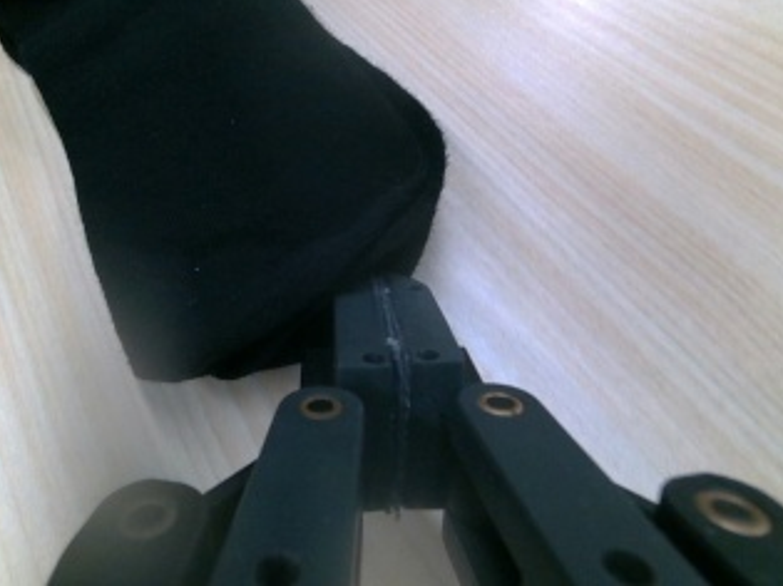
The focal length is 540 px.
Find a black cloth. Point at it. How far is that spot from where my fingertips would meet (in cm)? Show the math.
Where the fingertips would meet: pixel (372, 319), depth ≈ 11.2 cm
Black cloth: pixel (254, 152), depth ≈ 12.6 cm
Forward = object depth - fingertip depth = 12.6 - 11.2 = 1.4 cm
Right of the fingertips ≈ -2.6 cm
Down from the fingertips ≈ -3.8 cm
Total distance = √(forward² + right² + down²) = √(1.4² + (-2.6)² + (-3.8)²) = 4.8 cm
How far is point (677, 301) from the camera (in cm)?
11.4
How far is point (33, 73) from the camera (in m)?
0.173
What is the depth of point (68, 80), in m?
0.167
